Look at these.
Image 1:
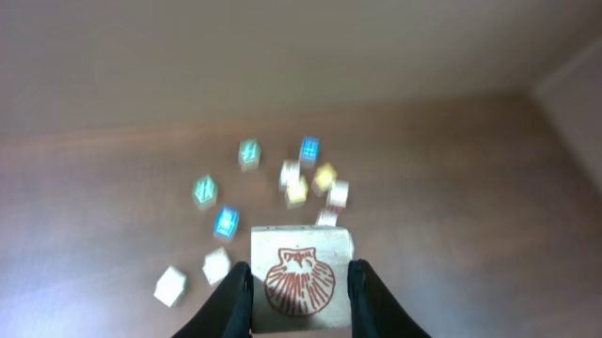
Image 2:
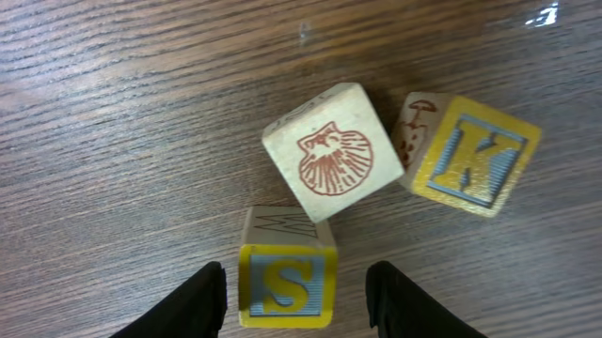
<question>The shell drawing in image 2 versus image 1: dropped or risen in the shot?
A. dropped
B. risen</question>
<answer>B. risen</answer>
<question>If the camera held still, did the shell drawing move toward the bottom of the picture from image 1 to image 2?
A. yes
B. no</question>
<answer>B. no</answer>
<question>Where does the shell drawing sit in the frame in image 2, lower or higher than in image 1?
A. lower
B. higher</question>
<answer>B. higher</answer>
